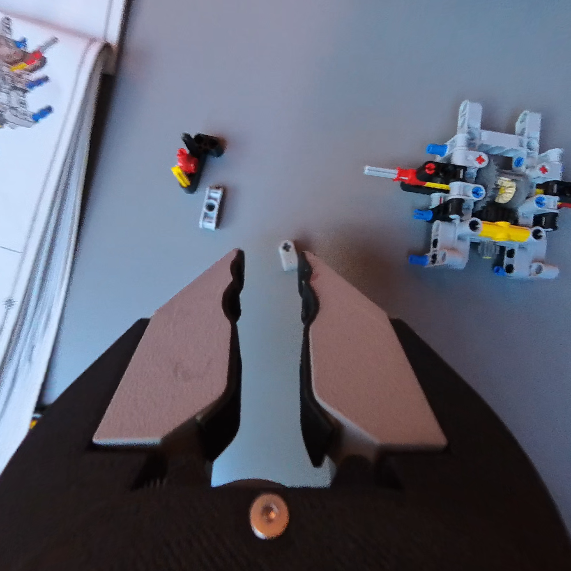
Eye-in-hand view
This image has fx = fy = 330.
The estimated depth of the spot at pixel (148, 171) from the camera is 177 millimeters.
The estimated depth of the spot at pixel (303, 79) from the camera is 187 millimeters.
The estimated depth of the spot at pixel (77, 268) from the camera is 171 millimeters.
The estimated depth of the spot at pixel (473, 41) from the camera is 196 millimeters.
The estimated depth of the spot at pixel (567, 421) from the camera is 185 millimeters.
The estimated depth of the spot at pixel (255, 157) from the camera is 182 millimeters.
